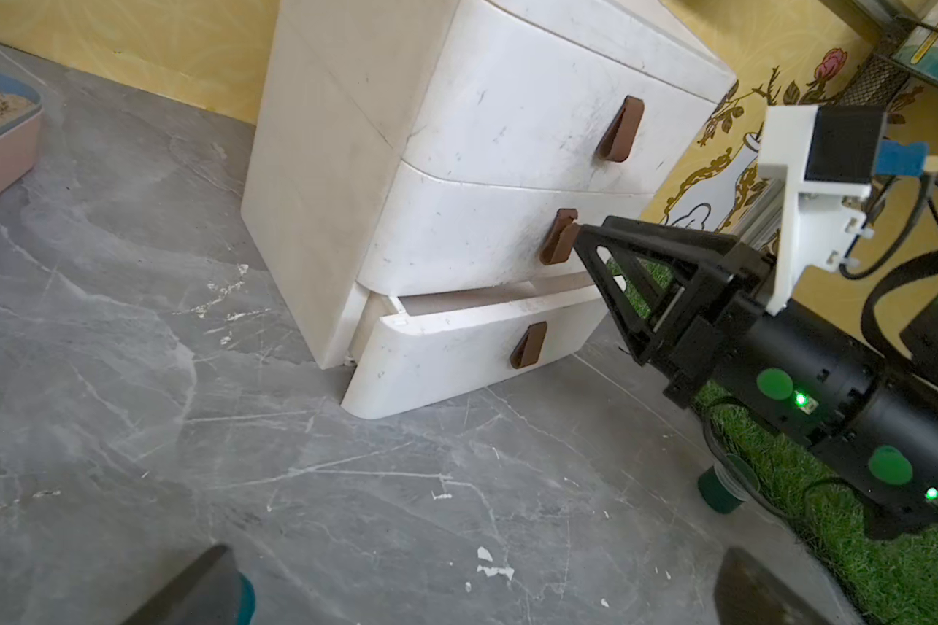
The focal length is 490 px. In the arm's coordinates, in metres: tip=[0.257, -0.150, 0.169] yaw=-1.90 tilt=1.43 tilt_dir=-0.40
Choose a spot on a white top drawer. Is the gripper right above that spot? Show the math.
White top drawer: pixel (526, 96)
Going straight down, the gripper lands: below the image
Gap right in the image ≈ 0.012 m
Gap up in the image ≈ 0.207 m
Image right, in the arm's axes = (cos(yaw), sin(yaw)) = (cos(-1.90), sin(-1.90)) = (-0.323, -0.946)
Image up, in the arm's axes = (-sin(yaw), cos(yaw)) = (0.946, -0.323)
Move = gap right × image right + gap up × image up = 0.012 × (-0.323, -0.946) + 0.207 × (0.946, -0.323) = (0.192, -0.078) m
Target = tip + move = (0.257, -0.150) + (0.192, -0.078) = (0.449, -0.228) m
Length of the move = √(0.192² + (-0.078)²) = 0.207 m
Lined up (within 0.02 m)? 0.207 ≥ 0.02, so no
